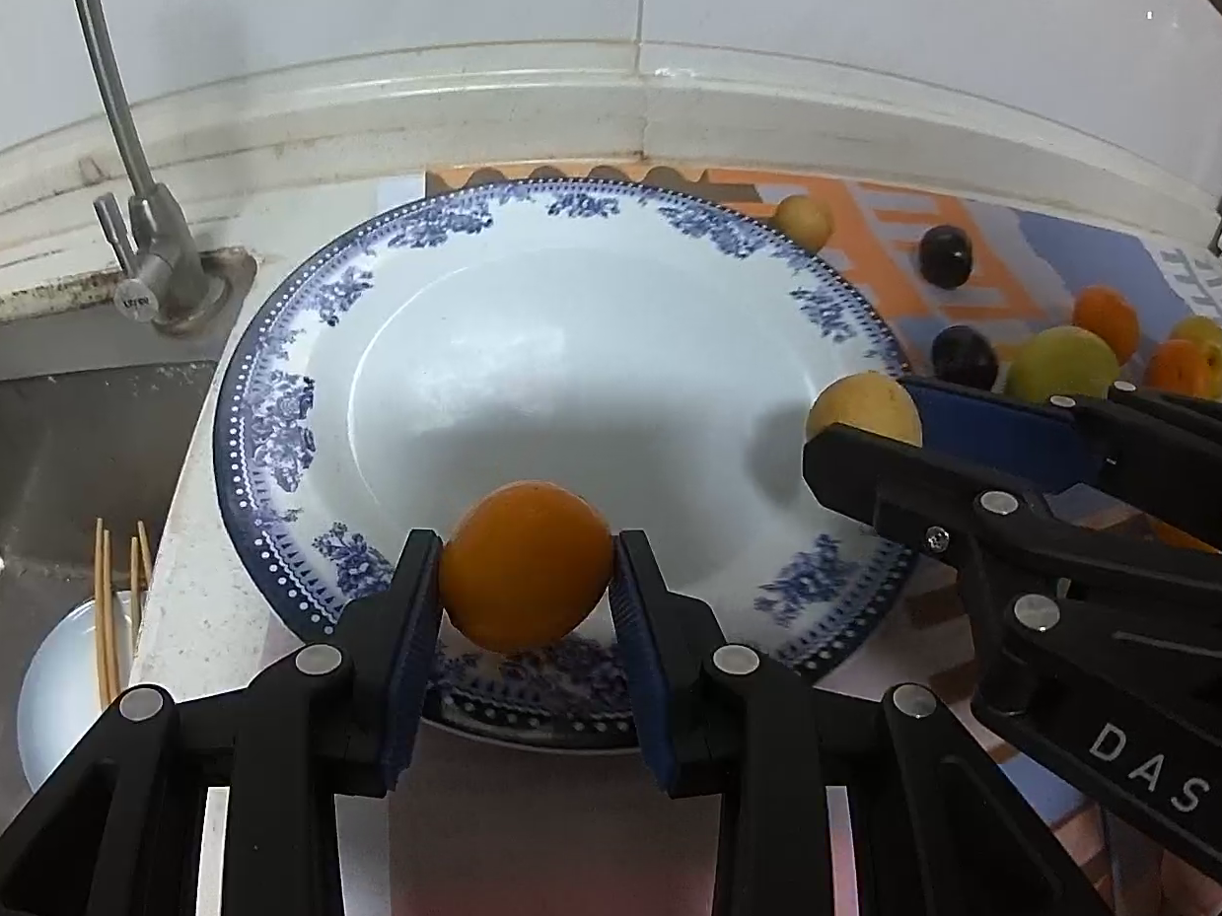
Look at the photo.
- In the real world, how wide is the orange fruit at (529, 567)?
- Approximately 34 millimeters.
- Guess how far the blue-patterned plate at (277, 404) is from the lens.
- Approximately 167 millimeters.
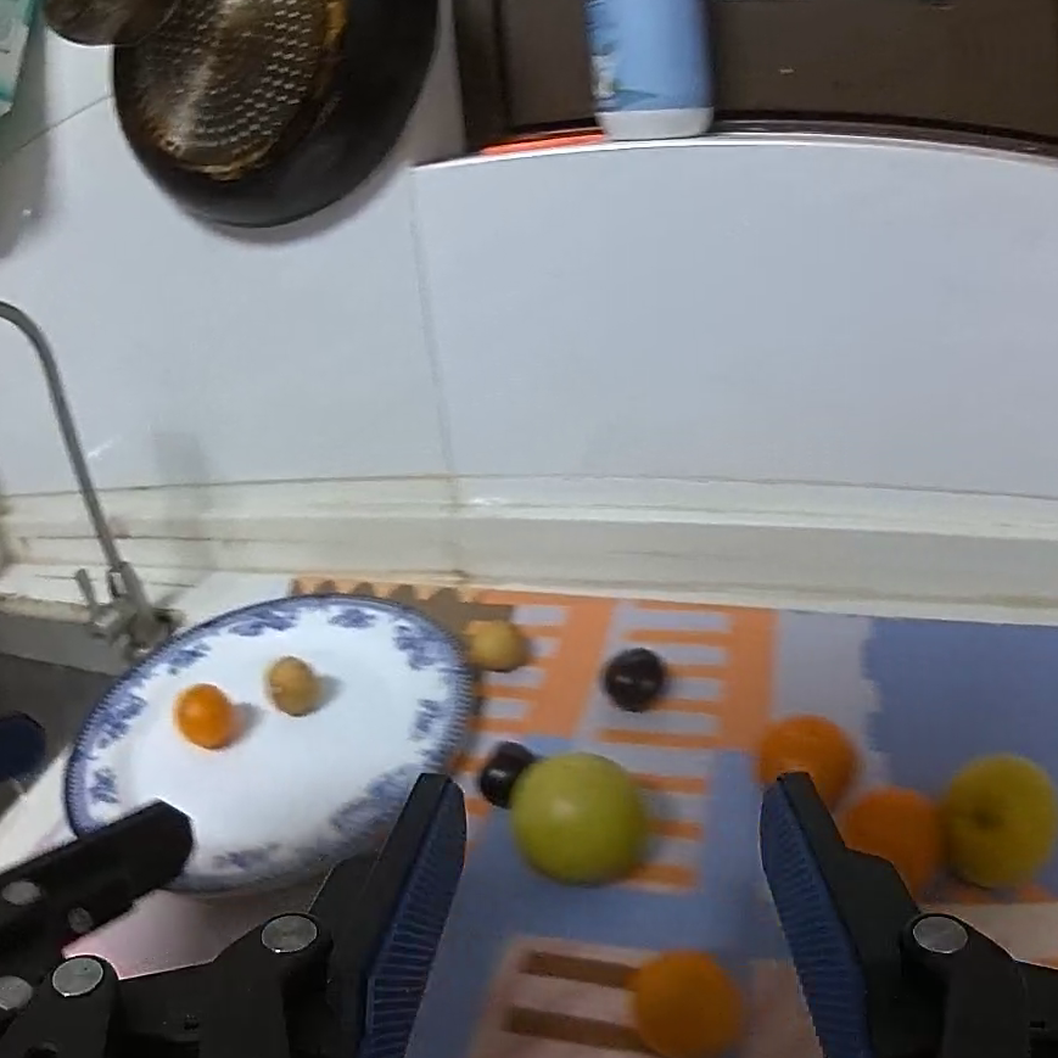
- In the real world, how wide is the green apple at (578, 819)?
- Approximately 50 millimeters.
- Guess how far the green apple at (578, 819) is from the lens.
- Approximately 245 millimeters.
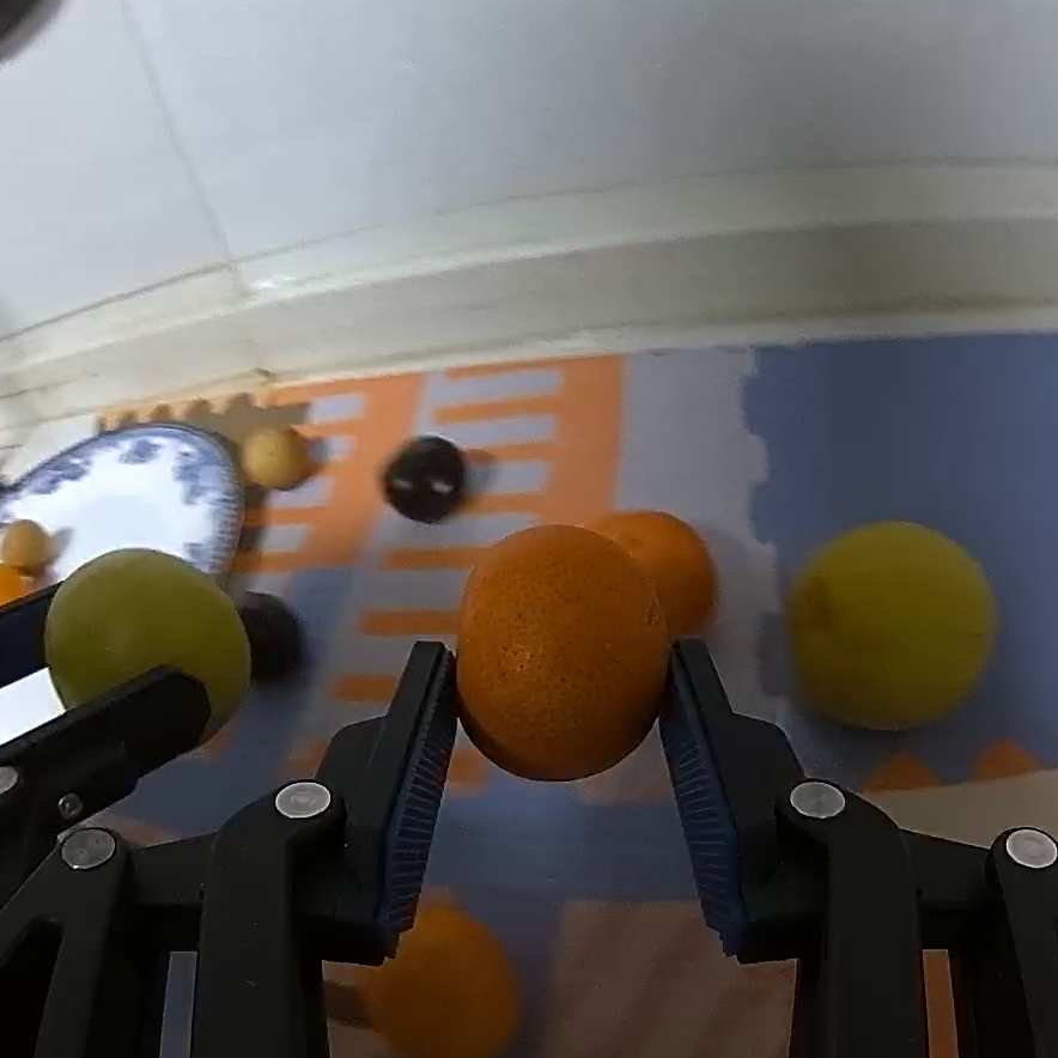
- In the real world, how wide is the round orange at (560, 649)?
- Approximately 32 millimeters.
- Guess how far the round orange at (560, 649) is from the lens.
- Approximately 102 millimeters.
